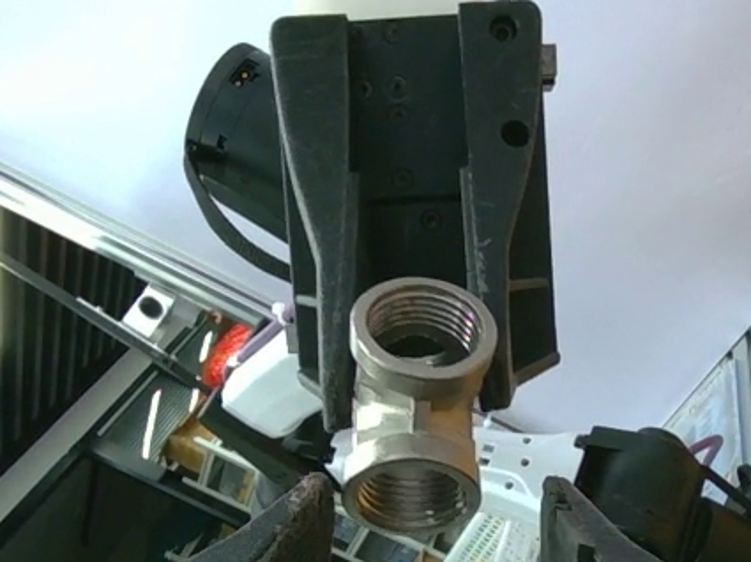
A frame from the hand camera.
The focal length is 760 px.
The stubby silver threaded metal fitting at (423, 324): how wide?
Approx. 0.022 metres
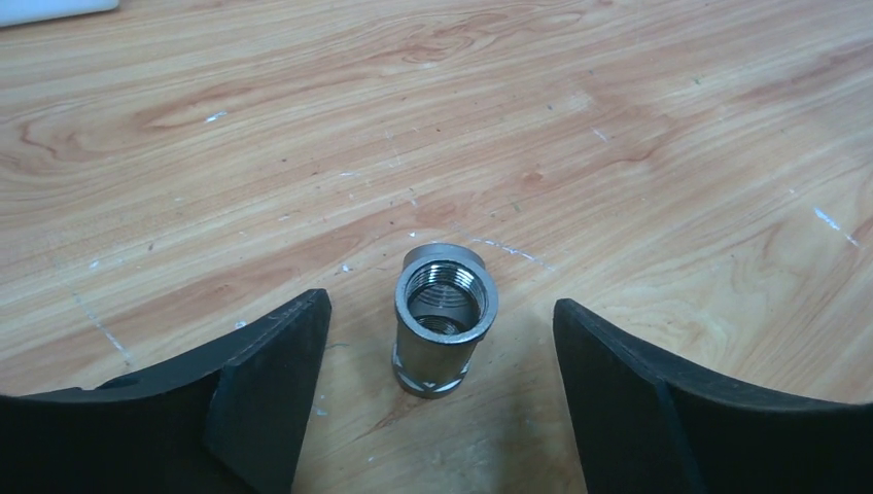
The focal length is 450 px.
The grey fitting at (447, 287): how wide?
Approx. 0.023 metres
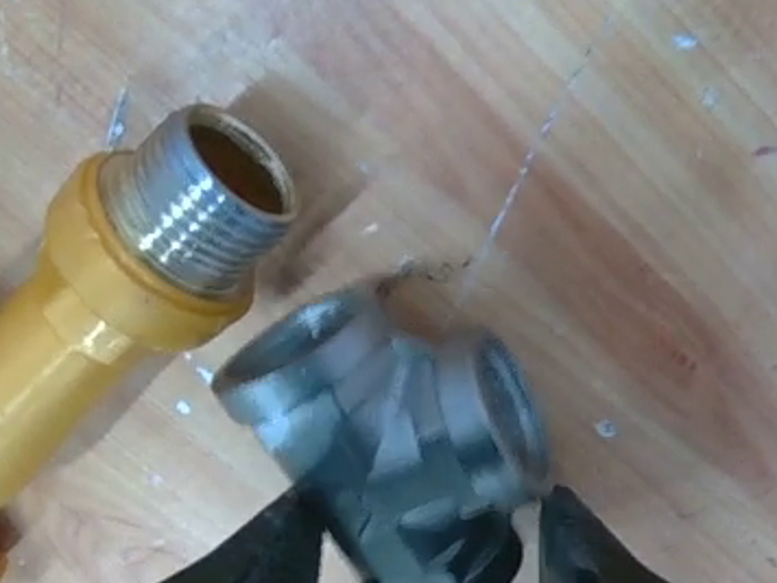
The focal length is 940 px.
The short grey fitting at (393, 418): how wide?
Approx. 0.034 metres
